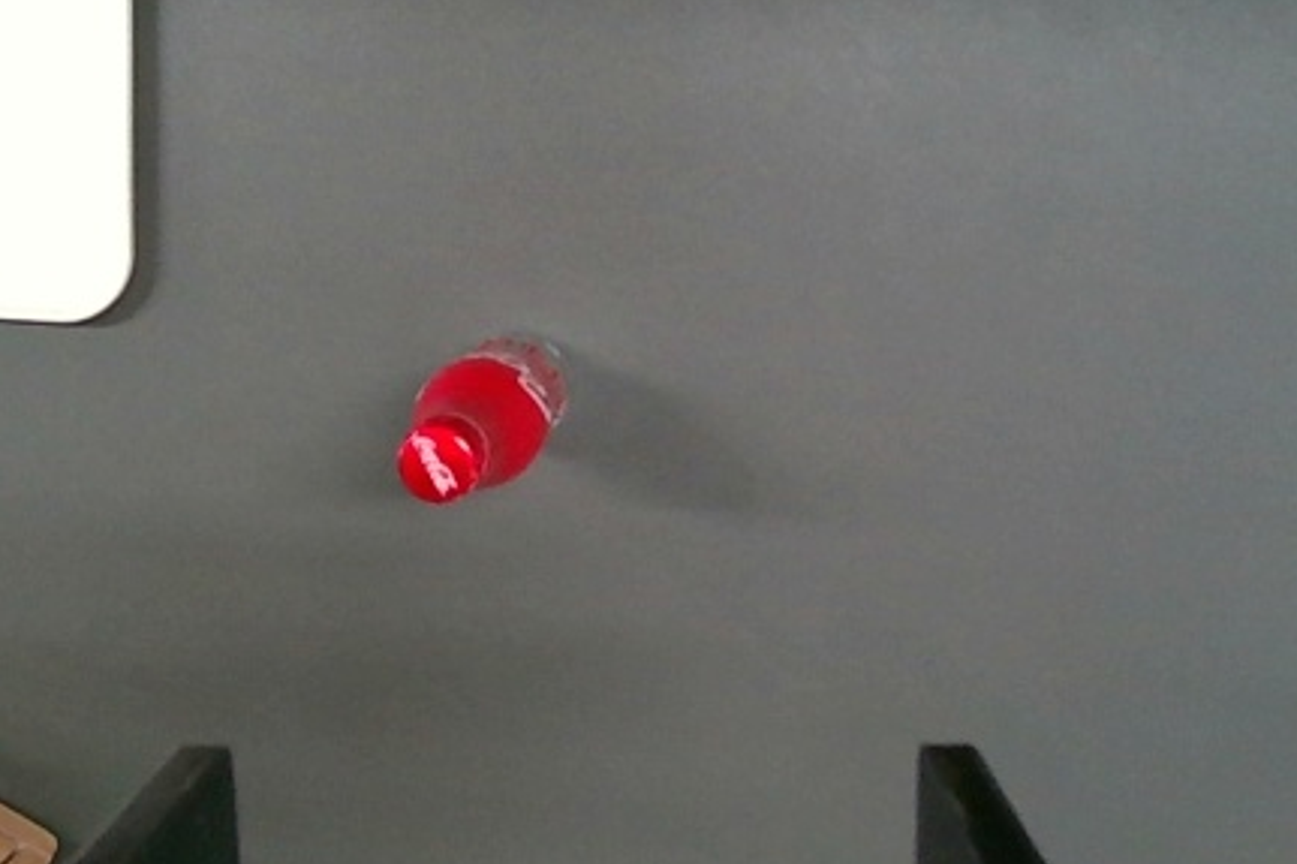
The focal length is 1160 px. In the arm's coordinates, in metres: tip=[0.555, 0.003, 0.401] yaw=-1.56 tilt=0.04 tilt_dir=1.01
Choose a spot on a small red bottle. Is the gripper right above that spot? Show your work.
Small red bottle: at (485, 413)
Where the gripper would land: (649, 385)
Offset right in the picture ≈ -0.054 m
Offset up in the picture ≈ 0.009 m (as if seen from straight overhead; perspective puts the point's pixel below the landing spot)
Picture right, in the arm's axes = (cos(yaw), sin(yaw)) = (cos(-1.56), sin(-1.56)) = (0.011, -1.000)
Picture up, in the arm's axes = (-sin(yaw), cos(yaw)) = (1.000, 0.011)
Move = offset right · picture right + offset up · picture up = -0.054 · (0.011, -1.000) + 0.009 · (1.000, 0.011) = (0.008, 0.054) m
Goal = tip + move = (0.555, 0.003) + (0.008, 0.054) = (0.563, 0.057) m
Distance to move = √(0.008² + 0.054²) = 0.055 m
Lined up (within 0.02 m)? 0.055 ≥ 0.02, so no
